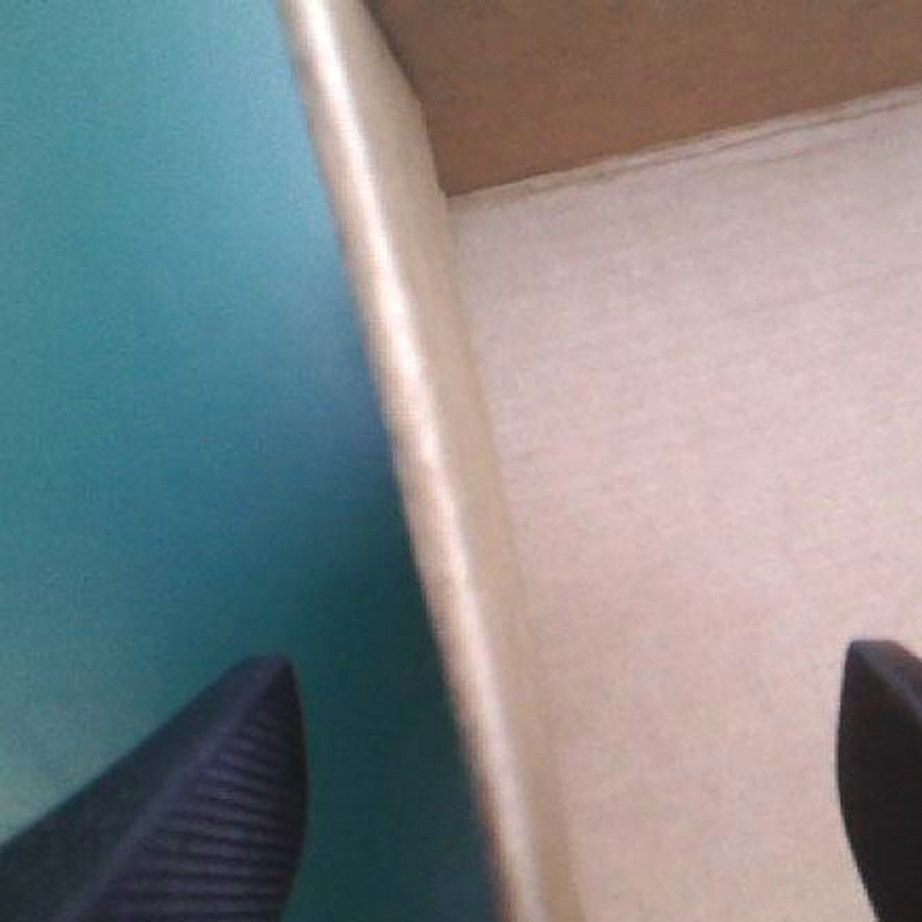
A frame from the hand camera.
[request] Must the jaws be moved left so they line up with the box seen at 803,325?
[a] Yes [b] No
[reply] [b] No
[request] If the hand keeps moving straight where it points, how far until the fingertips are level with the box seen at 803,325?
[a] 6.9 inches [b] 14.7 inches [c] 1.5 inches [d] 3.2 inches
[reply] [d] 3.2 inches
